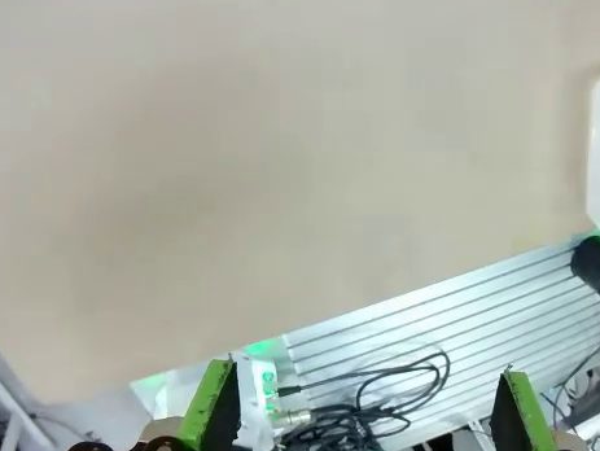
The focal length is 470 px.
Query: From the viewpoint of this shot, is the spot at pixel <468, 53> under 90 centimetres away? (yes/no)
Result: yes
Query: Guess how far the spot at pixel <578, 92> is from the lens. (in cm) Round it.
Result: 41 centimetres
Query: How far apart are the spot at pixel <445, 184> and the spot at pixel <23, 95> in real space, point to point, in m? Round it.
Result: 0.39 metres
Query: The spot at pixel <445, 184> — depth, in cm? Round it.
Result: 43 centimetres
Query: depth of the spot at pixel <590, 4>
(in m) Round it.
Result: 0.37 metres
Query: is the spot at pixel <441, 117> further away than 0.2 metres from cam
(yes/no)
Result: yes
